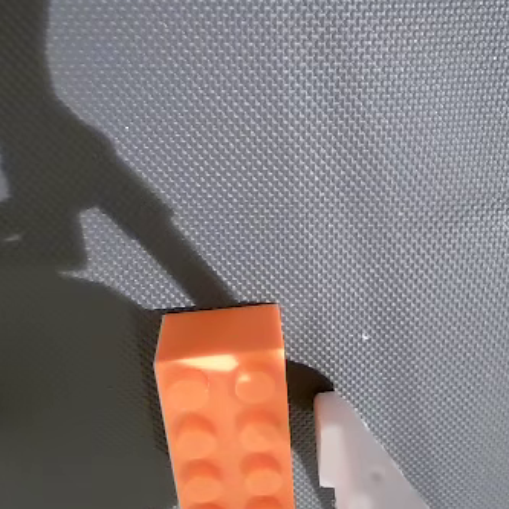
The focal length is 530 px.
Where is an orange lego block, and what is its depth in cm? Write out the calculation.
Position in the image: (220, 379)
Edge pixels: (165, 430), (287, 417)
Span in the image = sqrt((287 - 165)**2 + (430 - 417)**2) = 123 px
Physical span ~ 1.5 cm
Distance from the camera = focal length * physical span / span in the image = 530 * 1.5 / 123 = 6.5 cm
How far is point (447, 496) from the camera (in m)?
0.084
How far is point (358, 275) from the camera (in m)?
0.070
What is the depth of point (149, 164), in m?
0.063
